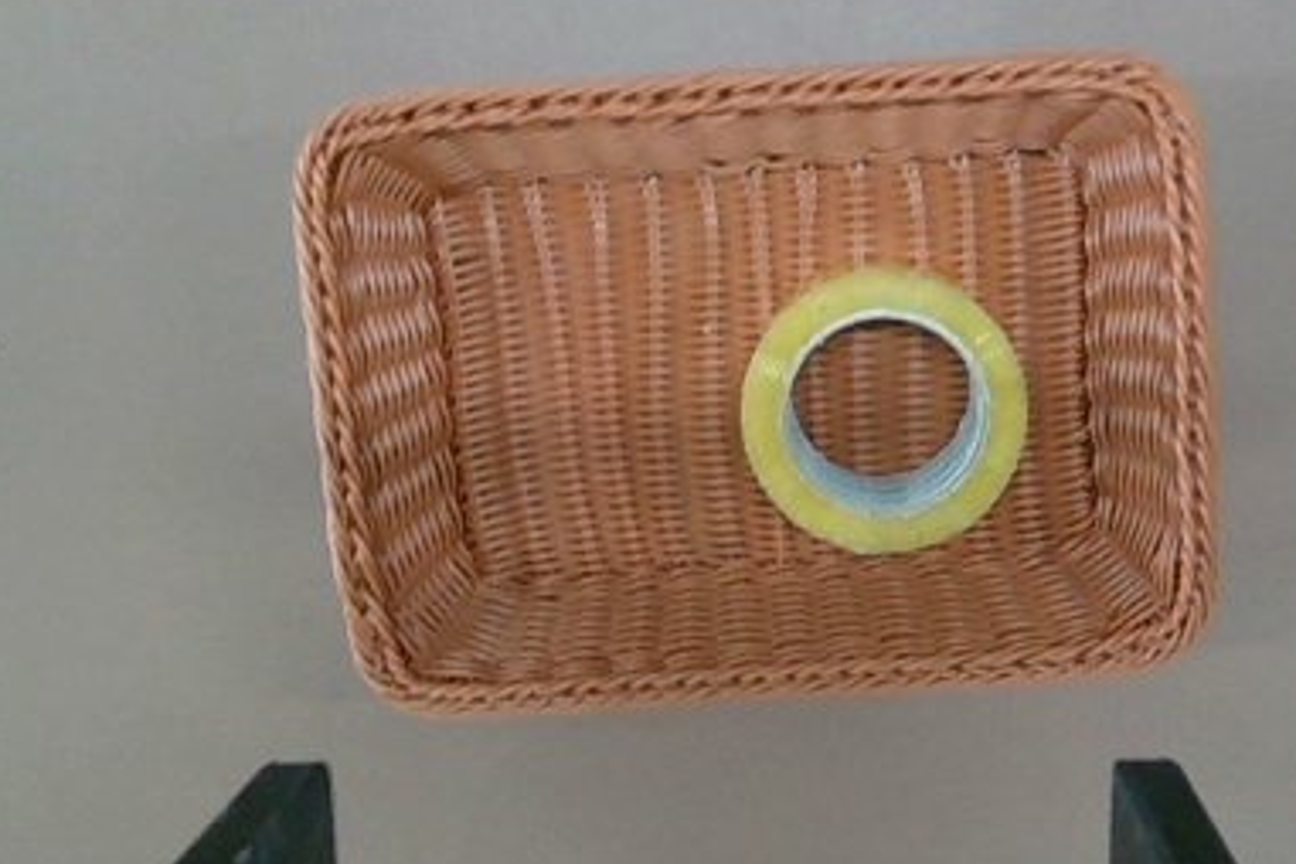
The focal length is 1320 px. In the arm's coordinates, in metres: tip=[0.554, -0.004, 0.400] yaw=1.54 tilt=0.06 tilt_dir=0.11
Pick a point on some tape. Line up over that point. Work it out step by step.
Tape: pixel (930, 501)
Spot straight below the gripper: (776, 325)
Offset right in the image ≈ 0.058 m
Offset up in the image ≈ -0.070 m
Image right, in the arm's axes = (cos(yaw), sin(yaw)) = (cos(1.54), sin(1.54)) = (0.031, 1.000)
Image up, in the arm's axes = (-sin(yaw), cos(yaw)) = (-1.000, 0.031)
Move = offset right × image right + offset up × image up = 0.058 × (0.031, 1.000) + (-0.070) × (-1.000, 0.031) = (0.072, 0.056) m
New position = tip + move = (0.554, -0.004) + (0.072, 0.056) = (0.626, 0.052) m
Distance to move = √(0.072² + 0.056²) = 0.091 m
Lined up to begin with (within 0.02 m)? 0.091 ≥ 0.02, so no
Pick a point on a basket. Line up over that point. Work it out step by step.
Basket: pixel (552, 277)
Spot straight below the gripper: (776, 325)
Offset right in the image ≈ -0.094 m
Offset up in the image ≈ 0.013 m
Image right, in the arm's axes = (cos(yaw), sin(yaw)) = (cos(1.54), sin(1.54)) = (0.031, 1.000)
Image up, in the arm's axes = (-sin(yaw), cos(yaw)) = (-1.000, 0.031)
Move = offset right × image right + offset up × image up = -0.094 × (0.031, 1.000) + 0.013 × (-1.000, 0.031) = (-0.016, -0.094) m
New position = tip + move = (0.554, -0.004) + (-0.016, -0.094) = (0.538, -0.098) m
Distance to move = √((-0.016)² + (-0.094)²) = 0.095 m
Lined up to begin with (within 0.02 m)? 0.095 ≥ 0.02, so no
